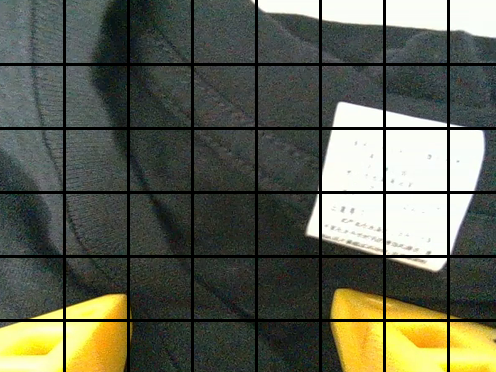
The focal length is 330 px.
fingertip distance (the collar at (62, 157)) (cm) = 6.1
